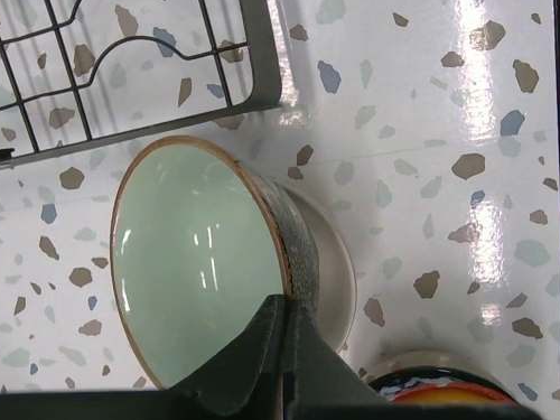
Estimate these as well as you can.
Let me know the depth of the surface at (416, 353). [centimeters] The surface at (416, 353) is at a depth of 26.9 centimeters.
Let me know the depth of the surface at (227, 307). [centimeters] The surface at (227, 307) is at a depth of 19.6 centimeters.
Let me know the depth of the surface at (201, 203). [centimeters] The surface at (201, 203) is at a depth of 19.6 centimeters.
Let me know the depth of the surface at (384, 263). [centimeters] The surface at (384, 263) is at a depth of 27.2 centimeters.
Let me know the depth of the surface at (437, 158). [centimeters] The surface at (437, 158) is at a depth of 25.3 centimeters.
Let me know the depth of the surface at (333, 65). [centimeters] The surface at (333, 65) is at a depth of 25.6 centimeters.
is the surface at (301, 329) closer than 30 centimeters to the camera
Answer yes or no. Yes
